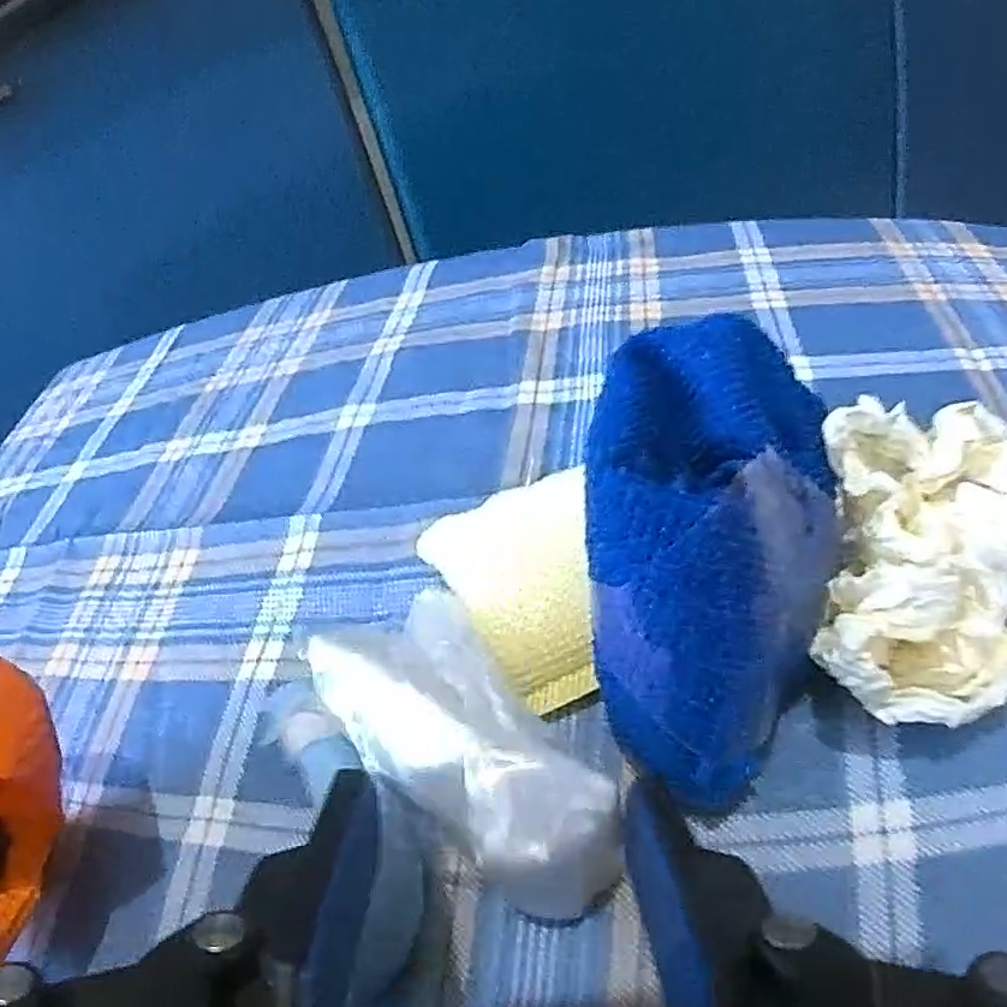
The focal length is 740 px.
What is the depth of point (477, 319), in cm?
28.3
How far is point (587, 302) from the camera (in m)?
0.272
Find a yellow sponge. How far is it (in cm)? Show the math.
Pixel: (507, 559)
Edges: (493, 497), (581, 695)
Apparent size = √((581 - 493)² + (695 - 497)²) = 217 px
Physical size ≈ 5.1 cm
Depth = focal length × physical size / apparent size = 740 × 5.1 / 217 = 17.4 cm
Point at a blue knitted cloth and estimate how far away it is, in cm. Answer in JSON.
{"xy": [708, 477], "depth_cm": 11.9}
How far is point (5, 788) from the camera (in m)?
0.117
